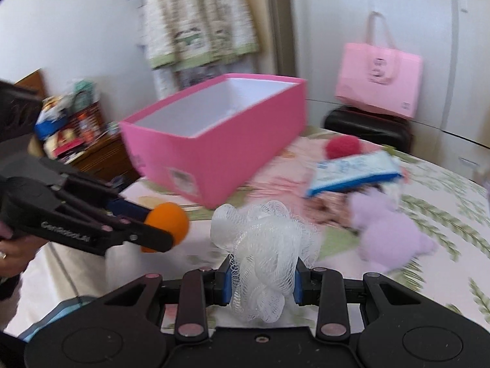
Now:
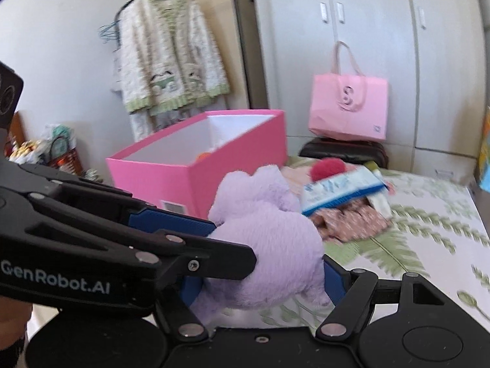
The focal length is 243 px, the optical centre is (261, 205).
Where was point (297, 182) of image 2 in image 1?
[311, 155]
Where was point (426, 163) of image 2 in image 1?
[452, 148]
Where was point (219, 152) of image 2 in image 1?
[228, 123]
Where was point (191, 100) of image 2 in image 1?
[217, 57]
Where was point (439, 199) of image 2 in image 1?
[453, 196]
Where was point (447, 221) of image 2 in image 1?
[457, 223]
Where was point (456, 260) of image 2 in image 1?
[456, 268]
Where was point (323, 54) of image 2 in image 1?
[356, 23]
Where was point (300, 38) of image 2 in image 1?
[334, 4]
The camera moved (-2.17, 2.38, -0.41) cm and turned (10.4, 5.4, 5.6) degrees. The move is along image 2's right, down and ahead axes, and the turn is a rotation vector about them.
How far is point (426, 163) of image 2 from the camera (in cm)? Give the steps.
Same point in image 1: (452, 148)
Lens distortion: too large to triangulate
Depth by eye: about 91.5 cm
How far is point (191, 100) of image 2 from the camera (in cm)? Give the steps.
Same point in image 1: (217, 57)
Lens distortion: too large to triangulate
Depth by eye: about 106.6 cm
